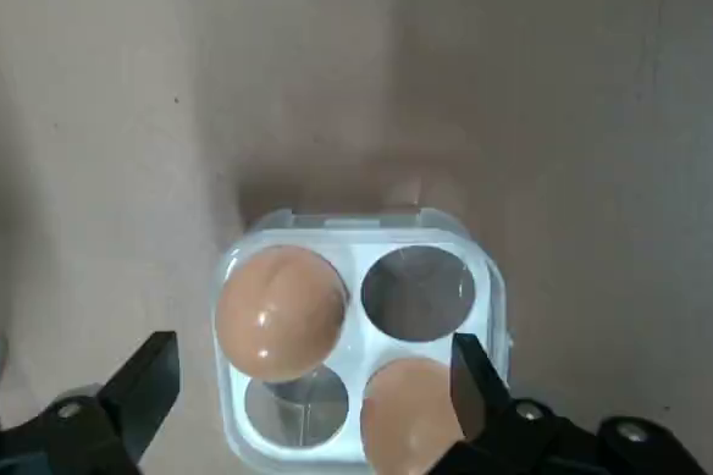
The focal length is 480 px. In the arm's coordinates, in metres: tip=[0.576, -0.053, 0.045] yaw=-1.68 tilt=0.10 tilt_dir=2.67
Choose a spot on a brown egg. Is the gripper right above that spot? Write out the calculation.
Brown egg: at (282, 303)
Going straight down, the gripper lands at: (317, 342)
Offset right in the picture ≈ -0.011 m
Offset up in the picture ≈ 0.016 m
Picture right, in the arm's axes = (cos(yaw), sin(yaw)) = (cos(-1.68), sin(-1.68)) = (-0.109, -0.994)
Picture up, in the arm's axes = (-sin(yaw), cos(yaw)) = (0.994, -0.109)
Move = offset right · picture right + offset up · picture up = -0.011 · (-0.109, -0.994) + 0.016 · (0.994, -0.109) = (0.017, 0.009) m
New position = tip + move = (0.576, -0.053) + (0.017, 0.009) = (0.593, -0.044) m
Length of the move = √(0.017² + 0.009²) = 0.019 m
Lined up (within 0.02 m)? 0.019 < 0.02, so yes
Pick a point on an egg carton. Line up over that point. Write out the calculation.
Egg carton: at (296, 426)
Going straight down, the gripper lands at: (317, 342)
Offset right in the picture ≈ -0.012 m
Offset up in the picture ≈ -0.050 m
Picture right, in the arm's axes = (cos(yaw), sin(yaw)) = (cos(-1.68), sin(-1.68)) = (-0.109, -0.994)
Picture up, in the arm's axes = (-sin(yaw), cos(yaw)) = (0.994, -0.109)
Move = offset right · picture right + offset up · picture up = -0.012 · (-0.109, -0.994) + (-0.050) · (0.994, -0.109) = (-0.048, 0.017) m
New position = tip + move = (0.576, -0.053) + (-0.048, 0.017) = (0.528, -0.036) m
Length of the move = √((-0.048)² + 0.017²) = 0.051 m
Lined up to begin with (within 0.02 m)? 0.051 ≥ 0.02, so no
